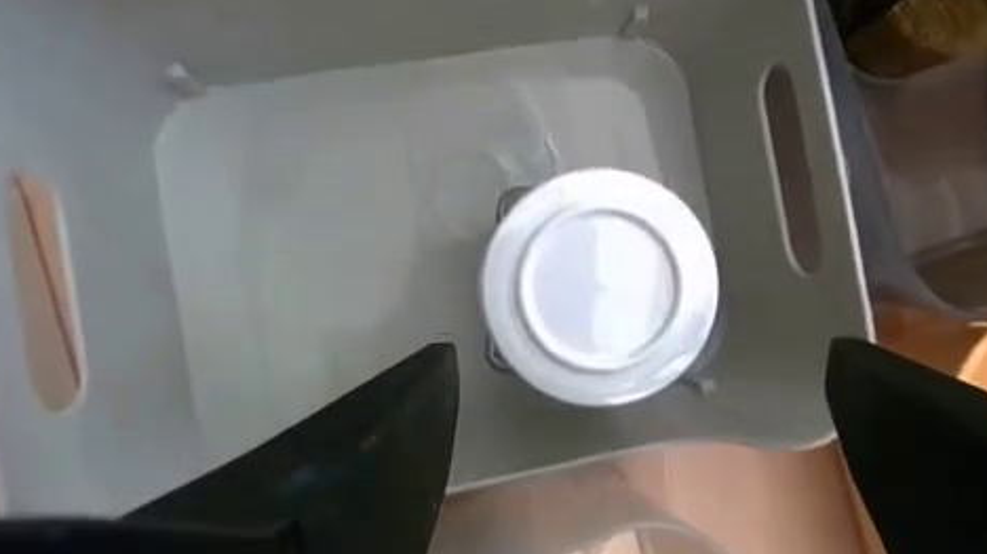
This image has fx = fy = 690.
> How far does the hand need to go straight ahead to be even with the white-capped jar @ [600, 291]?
2.3 cm.
